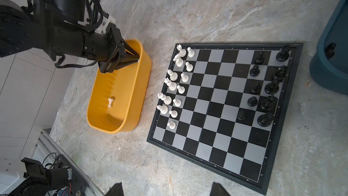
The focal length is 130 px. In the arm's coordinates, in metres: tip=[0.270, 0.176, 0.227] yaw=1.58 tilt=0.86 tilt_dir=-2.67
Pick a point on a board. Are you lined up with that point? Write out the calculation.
Board: at (220, 113)
Going straight down, the gripper lands at: (210, 168)
Offset right in the picture ≈ 0.029 m
Offset up in the picture ≈ 0.099 m
Picture right, in the arm's axes = (cos(yaw), sin(yaw)) = (cos(1.58), sin(1.58)) = (-0.009, 1.000)
Picture up, in the arm's axes = (-sin(yaw), cos(yaw)) = (-1.000, -0.009)
Move = offset right × picture right + offset up × picture up = 0.029 × (-0.009, 1.000) + 0.099 × (-1.000, -0.009) = (-0.099, 0.028) m
Target = tip + move = (0.270, 0.176) + (-0.099, 0.028) = (0.171, 0.204) m
Distance to move = √((-0.099)² + 0.028²) = 0.103 m
Lined up (within 0.02 m)? 0.103 ≥ 0.02, so no
